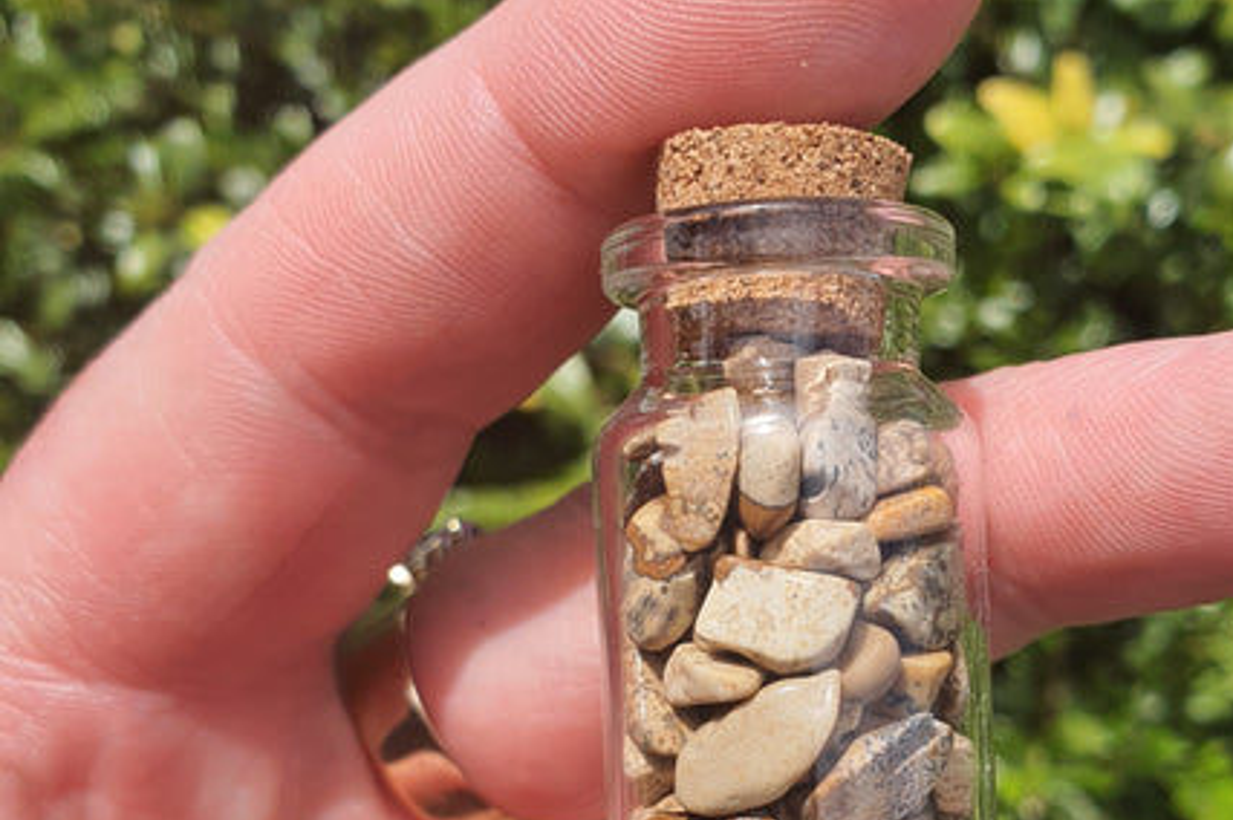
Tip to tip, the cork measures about 1.3 centimeters.
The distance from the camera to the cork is 11.7 centimeters.
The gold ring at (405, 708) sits 14.9 centimeters from the camera.
